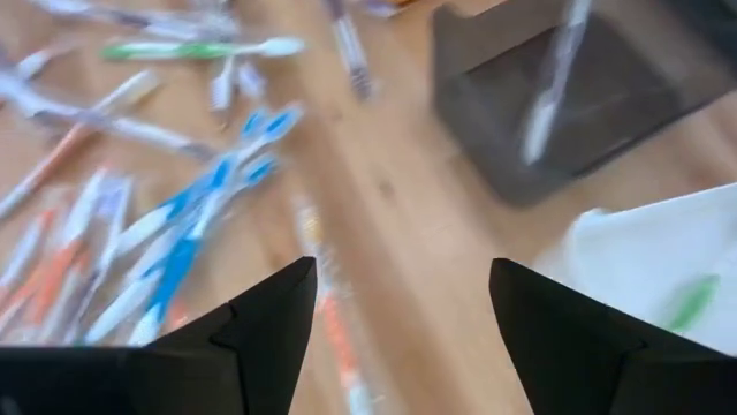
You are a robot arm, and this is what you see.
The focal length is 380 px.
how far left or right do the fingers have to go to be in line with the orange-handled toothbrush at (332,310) Centering the tool tip on the orange-handled toothbrush at (332,310) calls for a sideways translation of 3.6 cm left.
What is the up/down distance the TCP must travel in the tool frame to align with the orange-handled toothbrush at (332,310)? From the hand camera's perspective, the orange-handled toothbrush at (332,310) is offset from the gripper centerline by 10.1 cm down.
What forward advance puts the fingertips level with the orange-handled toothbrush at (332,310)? Depth-wise, along the approach, the orange-handled toothbrush at (332,310) lies in front of the fingers by 12.2 cm.
